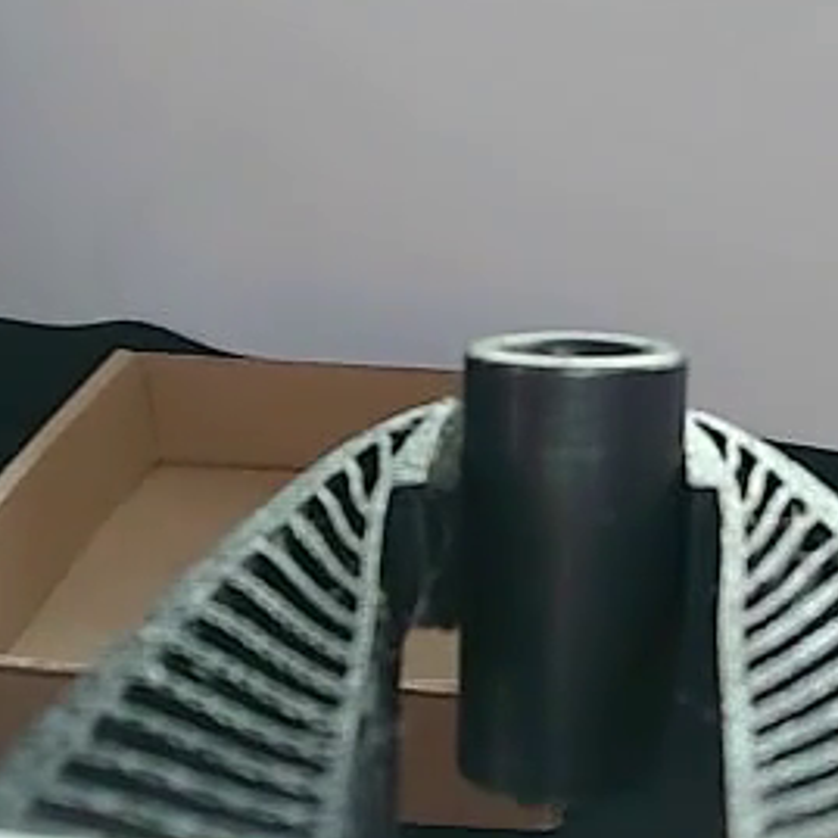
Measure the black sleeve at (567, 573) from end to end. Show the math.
Physical size ≈ 4.1 cm
Endpoints: (559, 805), (577, 332)
Size in the image = sqrt((577 - 559)^2 + (805 - 332)^2) = 473 px
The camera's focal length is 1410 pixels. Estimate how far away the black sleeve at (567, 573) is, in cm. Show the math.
Depth = focal length * physical size / size in the image = 1410 * 4.1 / 473 = 12.2 cm
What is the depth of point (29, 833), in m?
0.082
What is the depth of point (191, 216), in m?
0.553
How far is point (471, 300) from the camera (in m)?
0.531
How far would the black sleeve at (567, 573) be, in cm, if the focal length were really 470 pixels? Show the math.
Depth = focal length * physical size / size in the image = 470 * 4.1 / 473 = 4.1 cm
